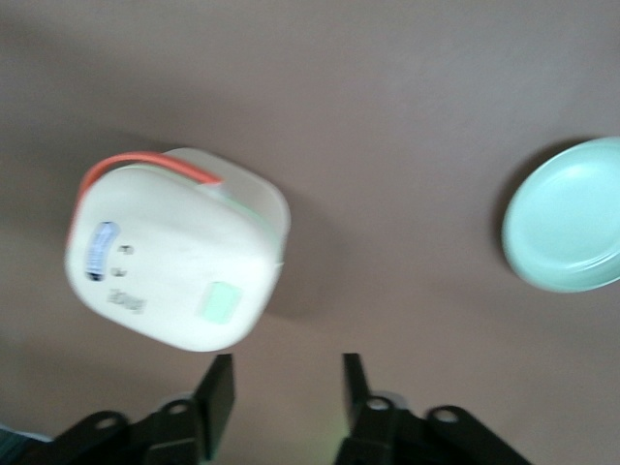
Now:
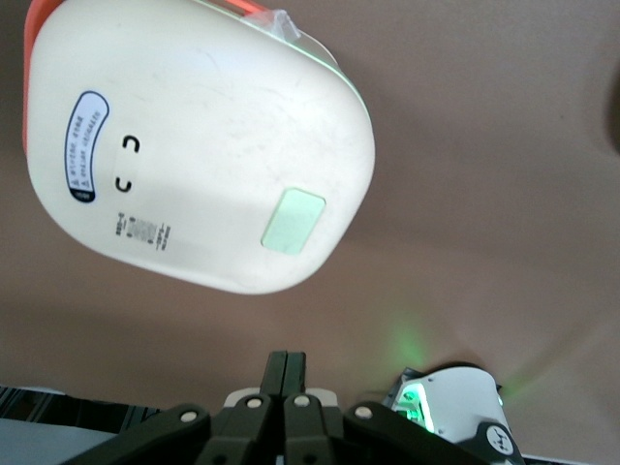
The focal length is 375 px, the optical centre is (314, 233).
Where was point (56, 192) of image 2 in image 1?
[79, 274]
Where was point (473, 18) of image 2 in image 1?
[378, 169]
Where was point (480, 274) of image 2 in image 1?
[413, 358]
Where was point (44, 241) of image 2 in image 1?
[64, 304]
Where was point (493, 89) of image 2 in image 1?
[400, 214]
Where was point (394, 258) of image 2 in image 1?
[338, 338]
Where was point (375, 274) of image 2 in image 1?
[322, 351]
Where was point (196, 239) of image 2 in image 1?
[159, 309]
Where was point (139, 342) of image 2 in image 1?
[125, 397]
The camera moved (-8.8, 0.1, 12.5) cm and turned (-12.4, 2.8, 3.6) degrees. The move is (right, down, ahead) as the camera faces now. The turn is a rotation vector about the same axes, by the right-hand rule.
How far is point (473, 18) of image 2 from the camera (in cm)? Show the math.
In image 1: (378, 169)
Lens distortion: small
With the camera's turn undone = (378, 169) rotated by (12.4, -2.8, -3.6) degrees = (356, 78)
Parallax in x = 356 - 473 = -117 px
Pixels from centre = 356 - 314 = 42 px
Depth = (focal length * move right - pixels from centre * move ahead) / parallax = (375 * (-8.8) - 42 * 12.5) / (-117) = (-3300 - 525) / (-117) = -3825 / (-117) = 32.7 cm
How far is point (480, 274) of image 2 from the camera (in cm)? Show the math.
In image 1: (413, 358)
Lens distortion: small
With the camera's turn undone = (413, 358) rotated by (12.4, -2.8, -3.6) degrees = (394, 266)
Parallax in x = 394 - 480 = -86 px
Pixels from centre = 394 - 314 = 80 px
Depth = (focal length * move right - pixels from centre * move ahead) / parallax = (375 * (-8.8) - 80 * 12.5) / (-86) = (-3300 - 1000) / (-86) = -4300 / (-86) = 50.0 cm
